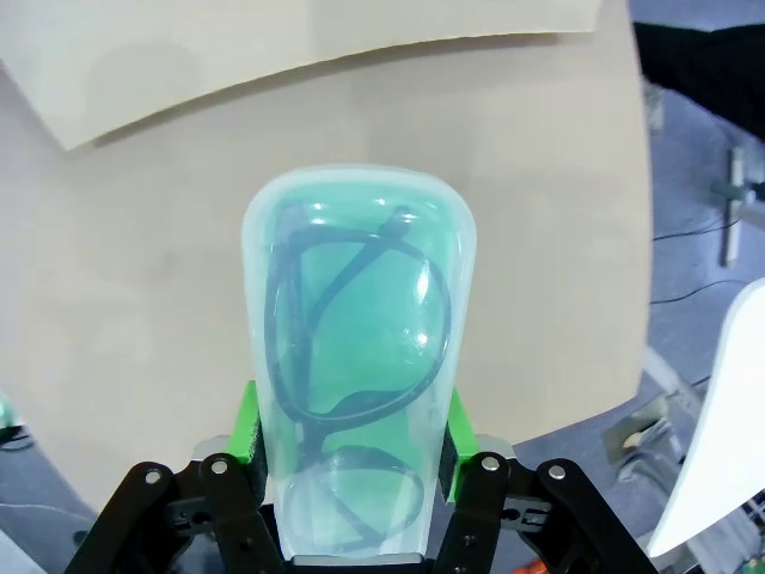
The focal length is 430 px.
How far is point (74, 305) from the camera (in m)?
0.269
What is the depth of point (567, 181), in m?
0.277
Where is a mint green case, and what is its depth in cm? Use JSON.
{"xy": [360, 275], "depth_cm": 10.3}
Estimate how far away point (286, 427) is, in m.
0.114
